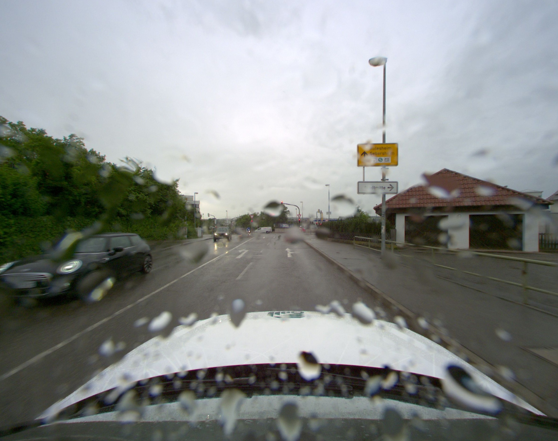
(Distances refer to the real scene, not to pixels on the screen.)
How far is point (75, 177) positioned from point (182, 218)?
28271mm

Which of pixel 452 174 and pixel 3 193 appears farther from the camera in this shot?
pixel 452 174

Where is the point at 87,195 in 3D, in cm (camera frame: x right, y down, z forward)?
(-885, -114, 1069)

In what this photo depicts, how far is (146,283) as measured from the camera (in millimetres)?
6294

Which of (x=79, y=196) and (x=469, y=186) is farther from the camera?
(x=469, y=186)

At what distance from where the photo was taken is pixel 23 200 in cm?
790

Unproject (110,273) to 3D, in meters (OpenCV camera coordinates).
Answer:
(-4.32, 1.34, 5.88)

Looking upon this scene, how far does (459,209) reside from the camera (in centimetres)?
1371

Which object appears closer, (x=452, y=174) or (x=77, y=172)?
(x=77, y=172)

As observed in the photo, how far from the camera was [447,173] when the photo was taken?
15034 mm

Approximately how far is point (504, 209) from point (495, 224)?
102cm

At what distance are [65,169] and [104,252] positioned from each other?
702 centimetres

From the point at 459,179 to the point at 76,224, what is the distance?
21.4 meters

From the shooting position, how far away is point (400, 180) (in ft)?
28.6

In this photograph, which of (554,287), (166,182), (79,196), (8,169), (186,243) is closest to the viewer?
(554,287)

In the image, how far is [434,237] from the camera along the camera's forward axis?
14.6m

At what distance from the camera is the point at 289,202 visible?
45336mm

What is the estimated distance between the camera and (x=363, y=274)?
6.24 metres

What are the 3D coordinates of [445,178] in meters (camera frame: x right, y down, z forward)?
(11.14, -2.77, 15.00)

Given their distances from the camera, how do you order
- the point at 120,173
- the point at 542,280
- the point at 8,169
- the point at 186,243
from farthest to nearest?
the point at 186,243 → the point at 120,173 → the point at 8,169 → the point at 542,280

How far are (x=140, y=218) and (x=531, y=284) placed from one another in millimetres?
19548

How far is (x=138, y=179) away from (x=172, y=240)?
11.1 metres

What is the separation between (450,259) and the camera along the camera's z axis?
391 inches
